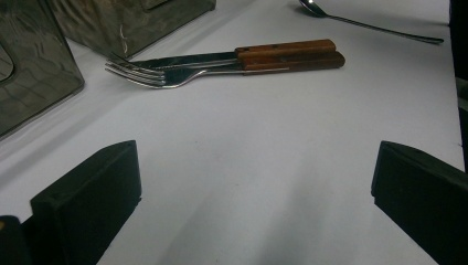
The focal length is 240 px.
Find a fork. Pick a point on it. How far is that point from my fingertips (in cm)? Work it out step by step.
Where the fingertips would meet: pixel (254, 148), depth: about 11.4 cm
Fork: pixel (166, 78), depth: about 19.2 cm
Ahead = object depth - fingertip depth = 19.2 - 11.4 = 7.8 cm
Right of the fingertips: about -6.4 cm
Down from the fingertips: about -5.0 cm
Straight-line distance = sqrt(ahead^2 + right^2 + down^2) = sqrt(7.8^2 + (-6.4)^2 + (-5.0)^2) = 11.3 cm
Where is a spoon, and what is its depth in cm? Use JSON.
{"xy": [424, 39], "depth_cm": 28.5}
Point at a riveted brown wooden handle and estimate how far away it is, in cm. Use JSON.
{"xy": [322, 45], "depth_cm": 22.5}
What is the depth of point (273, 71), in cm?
21.8
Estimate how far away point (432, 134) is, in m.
0.185
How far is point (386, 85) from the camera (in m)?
0.220
